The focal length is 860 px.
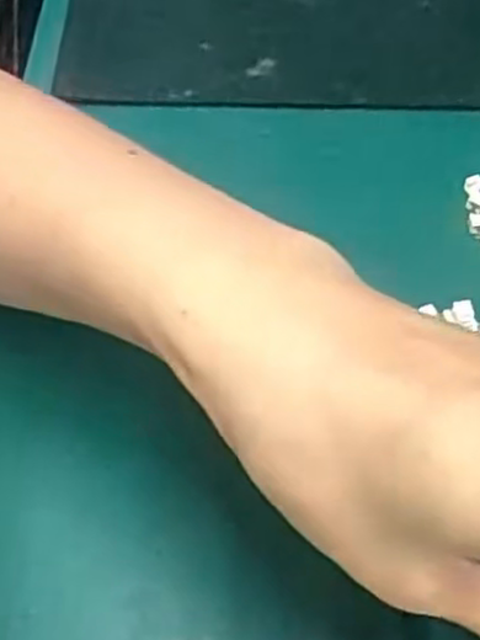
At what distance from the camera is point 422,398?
0.159m

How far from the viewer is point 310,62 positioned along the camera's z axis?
37.1cm

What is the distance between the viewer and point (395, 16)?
1.281ft

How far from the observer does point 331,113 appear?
0.358 meters

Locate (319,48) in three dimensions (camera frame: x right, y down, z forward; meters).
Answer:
(0.036, -0.121, 0.376)

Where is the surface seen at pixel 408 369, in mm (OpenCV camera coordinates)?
(32, 9, 163)

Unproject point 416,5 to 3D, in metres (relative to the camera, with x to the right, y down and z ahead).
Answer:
(0.084, -0.150, 0.396)

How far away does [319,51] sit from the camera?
374 mm

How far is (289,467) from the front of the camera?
16.9 cm

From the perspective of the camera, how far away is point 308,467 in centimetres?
16.6

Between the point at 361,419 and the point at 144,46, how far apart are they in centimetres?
26.9

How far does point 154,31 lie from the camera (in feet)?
1.273

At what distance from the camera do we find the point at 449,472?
0.150m
